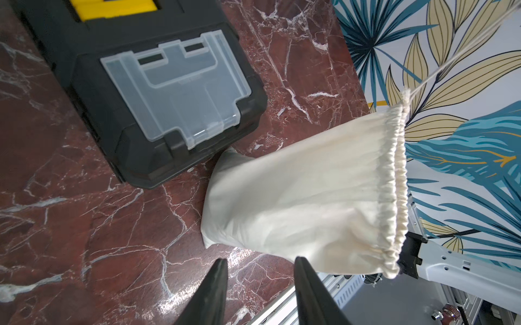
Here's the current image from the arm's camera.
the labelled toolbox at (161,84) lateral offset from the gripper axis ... left 10.1 cm
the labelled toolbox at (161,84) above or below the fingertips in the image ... above
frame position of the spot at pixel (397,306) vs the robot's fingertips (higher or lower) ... lower
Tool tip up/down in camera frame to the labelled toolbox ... up
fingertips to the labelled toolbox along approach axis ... 13.7 cm
